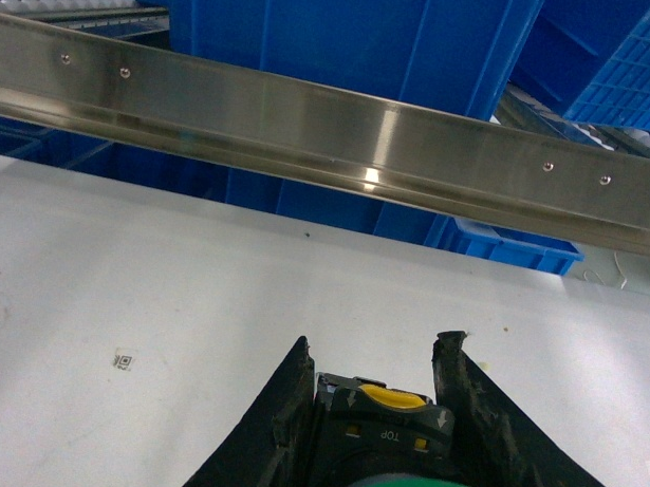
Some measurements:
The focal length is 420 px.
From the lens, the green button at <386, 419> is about 3.2 in away.
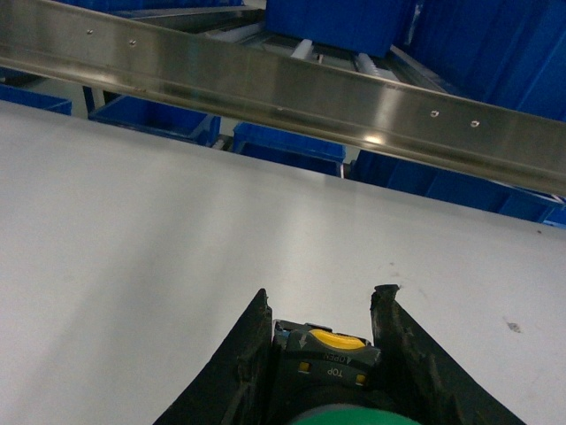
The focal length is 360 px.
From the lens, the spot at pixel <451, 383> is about 2.6 in away.
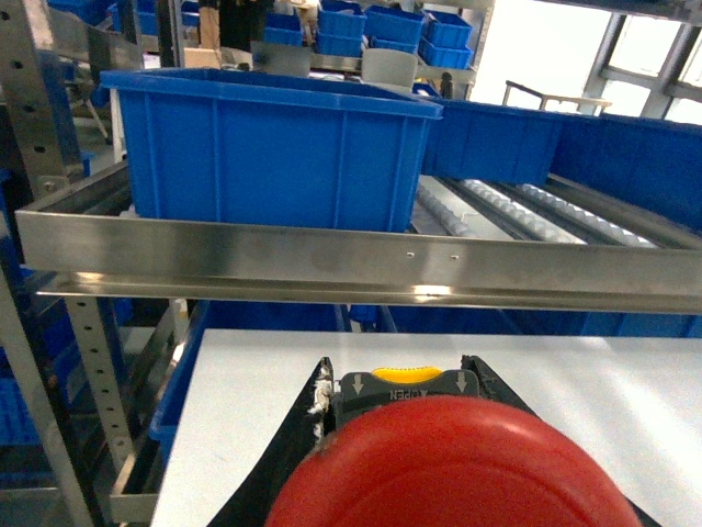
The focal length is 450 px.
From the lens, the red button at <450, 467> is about 2.6 in away.
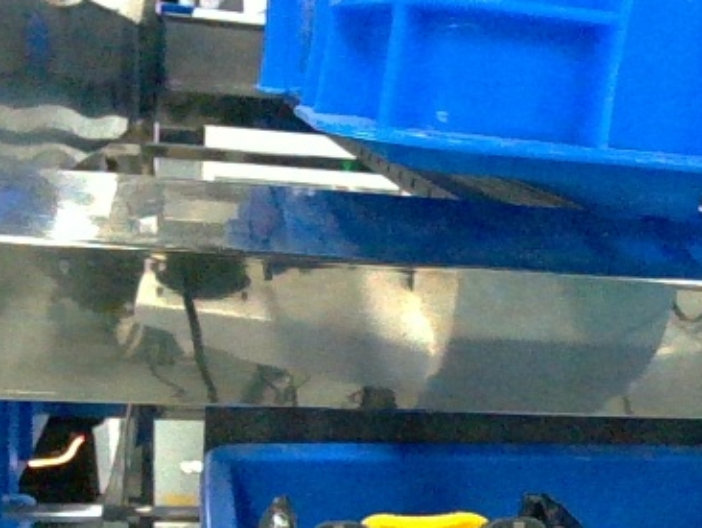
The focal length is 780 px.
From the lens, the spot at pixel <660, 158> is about 6.0 in away.
